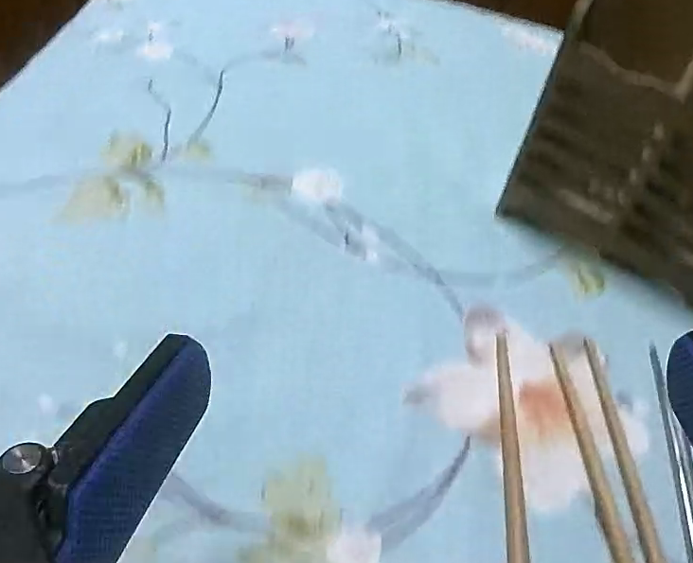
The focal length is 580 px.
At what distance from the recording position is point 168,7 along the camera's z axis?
43.4cm

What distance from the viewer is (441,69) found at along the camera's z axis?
0.45 meters

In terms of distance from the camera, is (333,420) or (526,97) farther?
(526,97)

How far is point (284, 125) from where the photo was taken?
0.36m

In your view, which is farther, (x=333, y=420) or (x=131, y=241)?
(x=131, y=241)

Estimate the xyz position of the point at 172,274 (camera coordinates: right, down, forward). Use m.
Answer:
(-0.082, -0.001, 0.267)

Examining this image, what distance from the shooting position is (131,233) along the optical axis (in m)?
0.28

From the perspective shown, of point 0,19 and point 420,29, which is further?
point 0,19

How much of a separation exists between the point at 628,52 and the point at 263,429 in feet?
0.94

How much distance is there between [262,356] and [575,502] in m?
0.15

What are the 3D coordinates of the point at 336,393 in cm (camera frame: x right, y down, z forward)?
(-0.5, 4.7, 24.4)

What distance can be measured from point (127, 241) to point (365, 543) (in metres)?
0.17

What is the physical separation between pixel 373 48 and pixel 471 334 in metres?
0.28

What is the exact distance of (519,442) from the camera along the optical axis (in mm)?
241

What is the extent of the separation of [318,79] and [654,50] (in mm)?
232

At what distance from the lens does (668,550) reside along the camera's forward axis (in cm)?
21.0

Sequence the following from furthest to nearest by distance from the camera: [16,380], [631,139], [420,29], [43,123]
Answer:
[420,29] → [43,123] → [631,139] → [16,380]

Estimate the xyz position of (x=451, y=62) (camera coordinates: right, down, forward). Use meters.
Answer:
(0.087, -0.184, 0.463)

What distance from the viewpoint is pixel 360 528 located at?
20.7 centimetres

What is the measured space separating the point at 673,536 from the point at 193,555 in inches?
7.78

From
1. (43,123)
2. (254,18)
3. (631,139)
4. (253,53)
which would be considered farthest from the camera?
(254,18)

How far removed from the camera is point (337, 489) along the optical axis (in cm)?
21.6

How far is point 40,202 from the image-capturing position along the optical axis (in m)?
0.28
